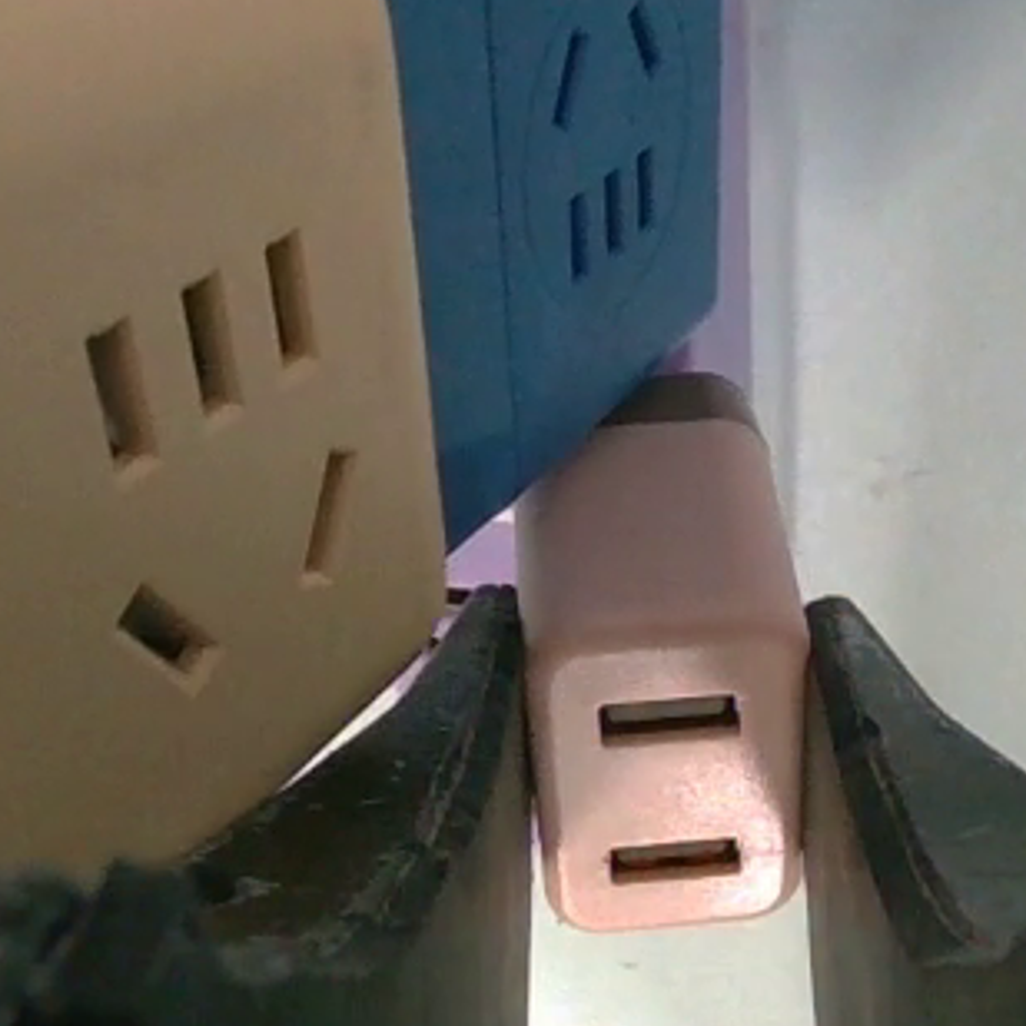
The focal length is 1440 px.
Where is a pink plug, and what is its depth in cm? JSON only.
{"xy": [655, 576], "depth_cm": 12.7}
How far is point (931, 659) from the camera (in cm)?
22.8
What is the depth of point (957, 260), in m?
0.19
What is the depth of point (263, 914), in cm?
7.3
